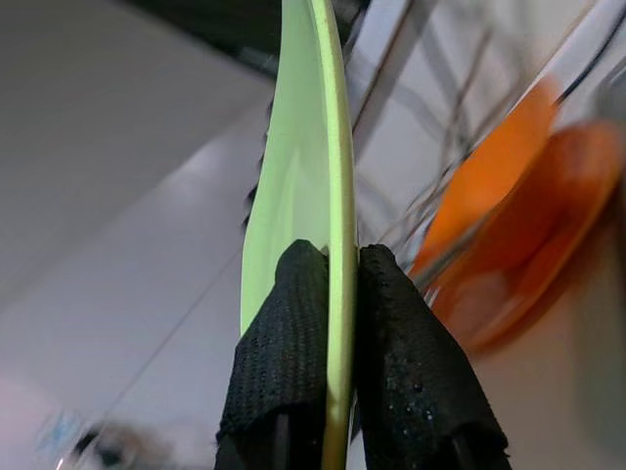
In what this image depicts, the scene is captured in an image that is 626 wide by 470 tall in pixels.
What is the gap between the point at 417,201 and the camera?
23.66 inches

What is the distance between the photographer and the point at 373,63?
0.480 m

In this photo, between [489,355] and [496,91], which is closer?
[489,355]

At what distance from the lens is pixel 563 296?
0.235 metres

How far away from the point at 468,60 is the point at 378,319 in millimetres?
469

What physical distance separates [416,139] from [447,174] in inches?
2.56

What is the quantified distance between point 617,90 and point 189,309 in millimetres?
789

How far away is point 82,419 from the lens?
721 mm

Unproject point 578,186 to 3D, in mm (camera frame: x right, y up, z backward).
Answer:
(182, 30, -266)

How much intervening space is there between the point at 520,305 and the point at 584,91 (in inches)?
9.49

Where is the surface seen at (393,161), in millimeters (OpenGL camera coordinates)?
(122, 105, -587)

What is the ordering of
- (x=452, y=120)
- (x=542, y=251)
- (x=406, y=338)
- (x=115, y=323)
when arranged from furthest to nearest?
(x=115, y=323) → (x=452, y=120) → (x=542, y=251) → (x=406, y=338)

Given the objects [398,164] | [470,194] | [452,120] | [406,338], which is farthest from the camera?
[398,164]

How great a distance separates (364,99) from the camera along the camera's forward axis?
1.728 ft

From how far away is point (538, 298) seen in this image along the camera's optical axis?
25.5 centimetres

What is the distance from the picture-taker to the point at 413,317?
64 millimetres

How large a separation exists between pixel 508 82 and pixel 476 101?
0.039m

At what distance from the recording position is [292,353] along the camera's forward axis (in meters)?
0.060

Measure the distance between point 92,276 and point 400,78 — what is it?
2.429ft

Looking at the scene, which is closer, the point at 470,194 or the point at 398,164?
the point at 470,194

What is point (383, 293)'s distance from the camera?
2.71 inches

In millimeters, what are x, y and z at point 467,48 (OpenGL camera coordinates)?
(177, 208, -443)
